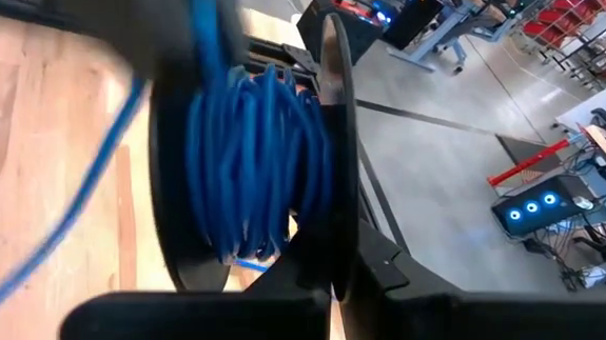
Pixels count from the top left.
Prompt: Need to know if the surface at (561,199) is further from the camera than the surface at (425,131).
[a] Yes
[b] No
Response: b

Prompt: how much deeper in the frame is the surface at (527,221) than the surface at (411,334)
[a] 4 ft
[b] 13 ft
[c] 7 ft
[d] 2 ft
Response: c

Prompt: How far is the surface at (512,126) from me, looking through this camera?
[a] 25 ft
[b] 12 ft
Response: b

Prompt: I need the actual distance from the surface at (425,131) to the surface at (500,87), not the on-screen one.
[a] 8 ft
[b] 5 ft
Response: a

